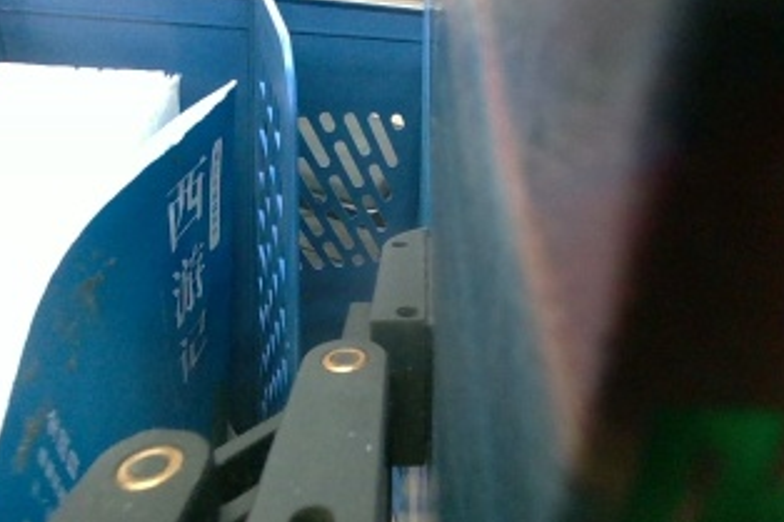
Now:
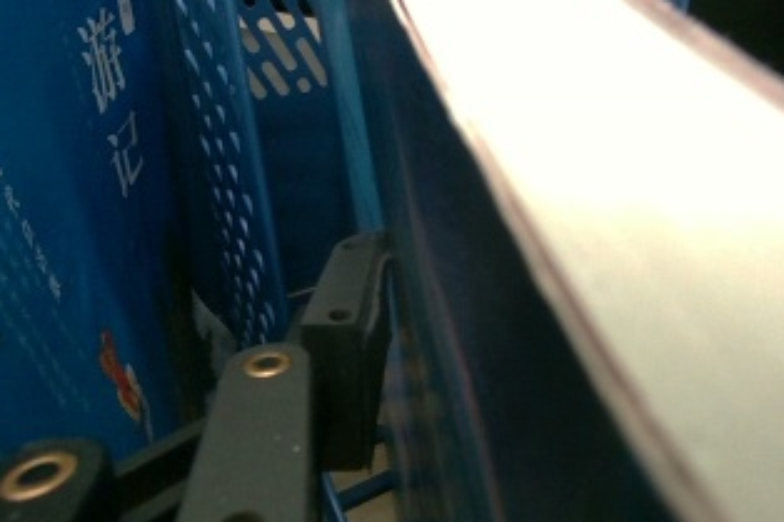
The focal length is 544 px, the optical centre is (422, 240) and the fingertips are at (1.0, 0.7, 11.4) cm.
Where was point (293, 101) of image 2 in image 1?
[346, 271]
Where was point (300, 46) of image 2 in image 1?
[357, 230]
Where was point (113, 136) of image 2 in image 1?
[185, 339]
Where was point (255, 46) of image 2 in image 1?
[320, 230]
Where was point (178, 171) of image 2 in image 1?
[234, 349]
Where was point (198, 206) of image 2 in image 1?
[246, 375]
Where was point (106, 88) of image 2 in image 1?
[186, 305]
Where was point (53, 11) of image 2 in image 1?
[156, 277]
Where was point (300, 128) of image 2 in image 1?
[349, 290]
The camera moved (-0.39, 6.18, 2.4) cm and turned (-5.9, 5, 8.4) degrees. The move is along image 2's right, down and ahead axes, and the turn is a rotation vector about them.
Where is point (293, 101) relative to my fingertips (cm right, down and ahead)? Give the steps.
Match in image 1: (346, 271)
Lens distortion: small
With the camera's turn undone = (346, 271) rotated by (5.9, -5, -8.4) degrees = (299, 230)
Disparity in y = 230 - 101 = 129 px
Pixels from centre = 230 - 240 = -10 px
Depth = (focal length × move down - pixels from centre × move ahead) / disparity = (544 × 6.18 - (-10) × 2.4) / 129 = (3361.92 - (-24)) / 129 = 3385.92 / 129 = 26.2 cm
Right of the camera = (x - centre x) × depth / focal length = (293 - 422) × 26.2 / 544 = -6.2 cm
Down from the camera = (y - centre y) × depth / focal length = (101 - 240) × 26.2 / 544 = -6.7 cm
From the fingertips = (right, down, depth) - fingertips = (-6.2, -6.7, 26.2) - (1.0, 0.7, 11.4) = (-7.2, -7.4, 14.8) cm
Would the fingertips close on that exact spot? no
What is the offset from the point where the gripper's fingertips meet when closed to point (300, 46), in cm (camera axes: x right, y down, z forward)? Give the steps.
Match in image 1: (357, 230)
Lens distortion: small
With the camera's turn undone = (357, 230) rotated by (5.9, -5, -8.4) degrees = (303, 187)
Disparity in y = 187 - 46 = 141 px
Pixels from centre = 187 - 240 = -53 px
Depth = (focal length × move down - pixels from centre × move ahead) / disparity = (544 × 6.18 - (-53) × 2.4) / 141 = (3361.92 - (-127.2)) / 141 = 3489.12 / 141 = 24.7 cm
Right of the camera = (x - centre x) × depth / focal length = (300 - 422) × 24.7 / 544 = -5.5 cm
Down from the camera = (y - centre y) × depth / focal length = (46 - 240) × 24.7 / 544 = -8.8 cm
From the fingertips = (right, down, depth) - fingertips = (-5.5, -8.8, 24.7) - (1.0, 0.7, 11.4) = (-6.5, -9.5, 13.3) cm
Would the fingertips close on that exact spot? no
